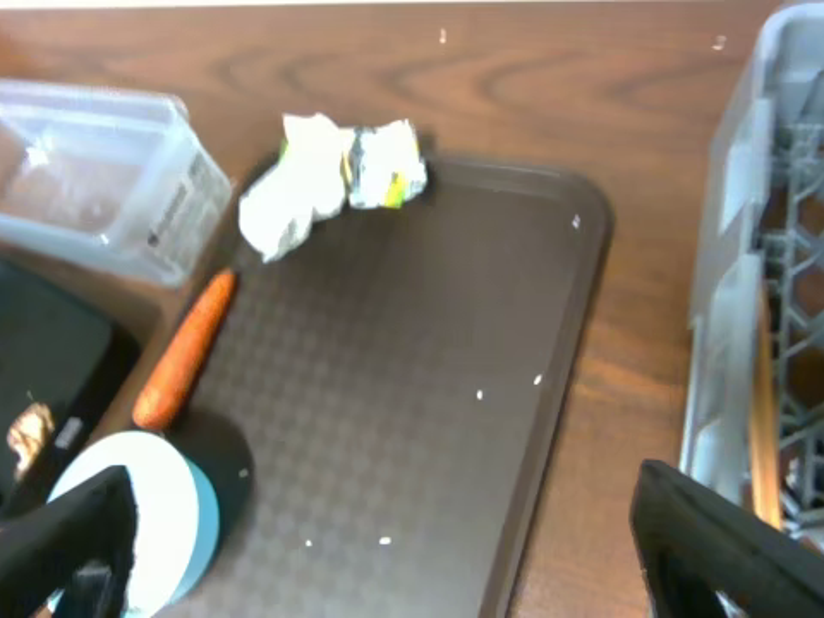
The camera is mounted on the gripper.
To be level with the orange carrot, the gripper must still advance 27.7 cm.
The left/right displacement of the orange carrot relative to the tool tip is 16.7 cm left.
